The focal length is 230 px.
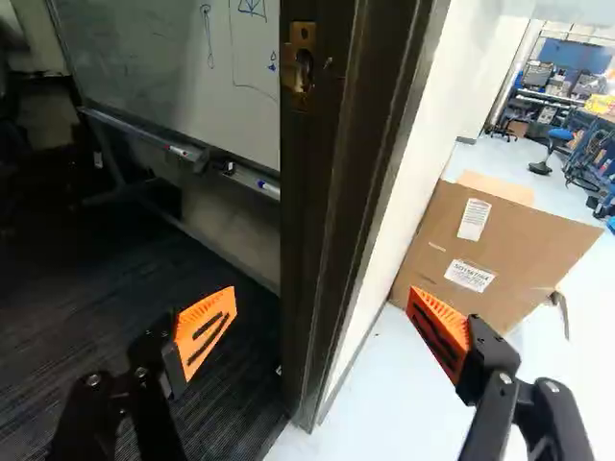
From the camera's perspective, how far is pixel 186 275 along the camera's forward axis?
1326mm

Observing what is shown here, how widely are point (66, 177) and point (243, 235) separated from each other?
6.718ft

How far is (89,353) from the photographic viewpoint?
0.931 m

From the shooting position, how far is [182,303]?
116.5 centimetres

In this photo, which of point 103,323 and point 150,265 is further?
point 150,265

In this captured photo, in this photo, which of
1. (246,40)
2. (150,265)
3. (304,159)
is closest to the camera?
(304,159)

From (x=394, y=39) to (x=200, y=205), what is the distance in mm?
1529

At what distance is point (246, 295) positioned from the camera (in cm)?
126.7

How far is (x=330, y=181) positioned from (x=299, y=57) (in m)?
0.120

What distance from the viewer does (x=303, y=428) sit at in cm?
83.5

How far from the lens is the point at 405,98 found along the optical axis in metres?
0.185

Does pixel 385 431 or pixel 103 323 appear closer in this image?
pixel 385 431

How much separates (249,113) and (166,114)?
507 millimetres

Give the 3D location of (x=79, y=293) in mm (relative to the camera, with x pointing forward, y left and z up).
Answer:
(1141, 1211, -271)

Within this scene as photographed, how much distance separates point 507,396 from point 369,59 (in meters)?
0.230

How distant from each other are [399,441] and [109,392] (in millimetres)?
1081

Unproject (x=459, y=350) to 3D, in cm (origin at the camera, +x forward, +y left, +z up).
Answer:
(11.8, -7.4, -5.7)

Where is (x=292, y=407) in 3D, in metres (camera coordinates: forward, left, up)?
(0.776, 0.081, -0.571)

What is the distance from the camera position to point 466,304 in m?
1.055

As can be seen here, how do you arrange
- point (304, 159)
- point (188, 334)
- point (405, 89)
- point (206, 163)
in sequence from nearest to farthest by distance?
point (188, 334)
point (405, 89)
point (304, 159)
point (206, 163)

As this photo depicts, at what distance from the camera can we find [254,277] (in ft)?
4.412

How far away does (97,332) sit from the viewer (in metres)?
1.004

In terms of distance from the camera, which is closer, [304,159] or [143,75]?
[304,159]
